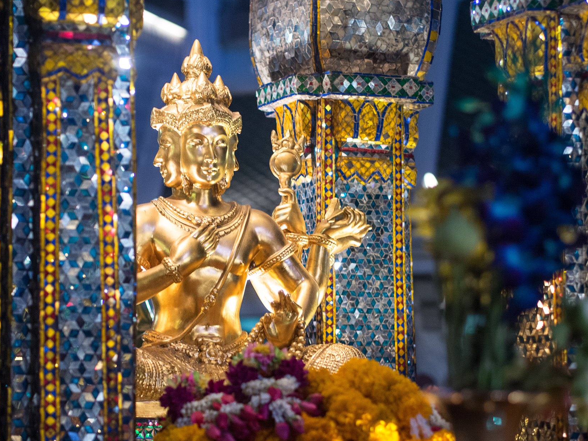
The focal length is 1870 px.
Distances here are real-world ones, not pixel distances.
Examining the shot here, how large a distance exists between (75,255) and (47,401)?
544 mm

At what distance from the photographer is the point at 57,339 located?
672 centimetres

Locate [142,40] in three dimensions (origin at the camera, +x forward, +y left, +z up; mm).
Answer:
(15807, 1279, 1523)

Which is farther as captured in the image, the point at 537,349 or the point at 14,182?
the point at 537,349

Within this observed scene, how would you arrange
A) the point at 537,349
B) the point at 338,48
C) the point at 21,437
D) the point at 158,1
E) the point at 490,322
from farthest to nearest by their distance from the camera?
the point at 158,1, the point at 338,48, the point at 537,349, the point at 21,437, the point at 490,322

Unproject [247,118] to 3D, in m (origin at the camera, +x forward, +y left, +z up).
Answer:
(16.25, 0.40, 0.89)

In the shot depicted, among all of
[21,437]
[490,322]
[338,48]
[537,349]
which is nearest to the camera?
[490,322]

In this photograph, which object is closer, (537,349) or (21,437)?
(21,437)

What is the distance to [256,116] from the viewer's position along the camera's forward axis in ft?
53.4

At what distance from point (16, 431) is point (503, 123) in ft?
8.30

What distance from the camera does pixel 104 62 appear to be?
23.0ft

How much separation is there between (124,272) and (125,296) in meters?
0.09

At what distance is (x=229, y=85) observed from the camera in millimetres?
16487

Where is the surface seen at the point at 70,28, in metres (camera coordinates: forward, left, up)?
(6.96, 0.83, 0.71)

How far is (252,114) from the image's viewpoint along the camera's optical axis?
640 inches

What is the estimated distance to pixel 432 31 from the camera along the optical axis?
11.4 m

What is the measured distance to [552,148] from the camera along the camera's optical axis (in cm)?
488

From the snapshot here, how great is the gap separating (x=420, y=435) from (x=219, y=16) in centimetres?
984

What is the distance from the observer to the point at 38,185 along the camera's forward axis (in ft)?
22.4

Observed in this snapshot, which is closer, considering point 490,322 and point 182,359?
point 490,322

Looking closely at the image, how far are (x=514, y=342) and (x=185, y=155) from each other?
544 centimetres

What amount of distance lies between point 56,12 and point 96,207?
737mm

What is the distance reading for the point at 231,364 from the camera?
7691 millimetres
